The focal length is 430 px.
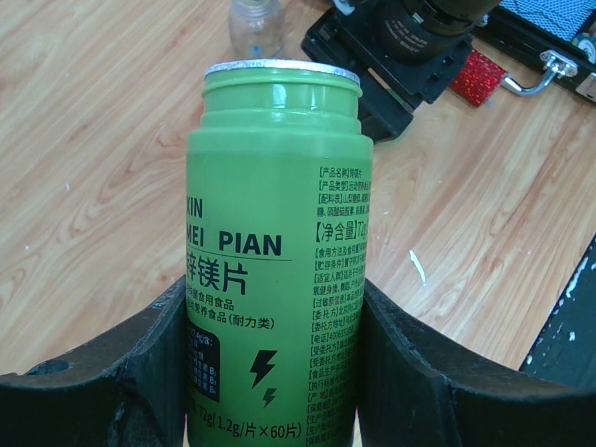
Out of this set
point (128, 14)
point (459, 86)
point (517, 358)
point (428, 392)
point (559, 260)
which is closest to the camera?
point (428, 392)

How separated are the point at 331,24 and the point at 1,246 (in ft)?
1.098

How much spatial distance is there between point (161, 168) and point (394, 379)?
13.92 inches

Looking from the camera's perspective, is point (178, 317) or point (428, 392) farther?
point (178, 317)

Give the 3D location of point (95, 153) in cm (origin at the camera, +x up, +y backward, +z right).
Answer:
(6.7, -40.4, -19.3)

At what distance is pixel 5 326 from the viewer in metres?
0.348

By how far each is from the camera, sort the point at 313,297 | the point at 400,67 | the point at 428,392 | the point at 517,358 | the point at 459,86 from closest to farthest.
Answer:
the point at 428,392, the point at 313,297, the point at 400,67, the point at 517,358, the point at 459,86

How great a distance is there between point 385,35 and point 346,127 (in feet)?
0.727

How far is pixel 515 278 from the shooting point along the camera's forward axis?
380 mm

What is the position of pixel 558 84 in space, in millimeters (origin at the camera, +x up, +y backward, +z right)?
(141, -449, 264)

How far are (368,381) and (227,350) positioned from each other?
3.9 cm

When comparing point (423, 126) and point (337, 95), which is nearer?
point (337, 95)

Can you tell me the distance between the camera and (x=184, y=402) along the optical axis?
0.111 meters

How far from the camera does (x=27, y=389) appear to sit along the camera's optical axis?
41mm

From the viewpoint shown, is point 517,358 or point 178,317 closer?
point 178,317

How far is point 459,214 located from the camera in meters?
0.398

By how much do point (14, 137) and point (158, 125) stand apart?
0.458 ft

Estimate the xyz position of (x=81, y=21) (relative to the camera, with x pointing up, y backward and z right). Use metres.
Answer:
(0.217, -0.455, -0.232)

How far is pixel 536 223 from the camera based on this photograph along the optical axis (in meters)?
0.398

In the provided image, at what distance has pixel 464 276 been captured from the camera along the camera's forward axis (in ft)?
1.243

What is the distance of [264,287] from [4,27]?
517mm

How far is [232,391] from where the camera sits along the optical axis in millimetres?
102

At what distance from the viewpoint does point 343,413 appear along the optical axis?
0.364ft
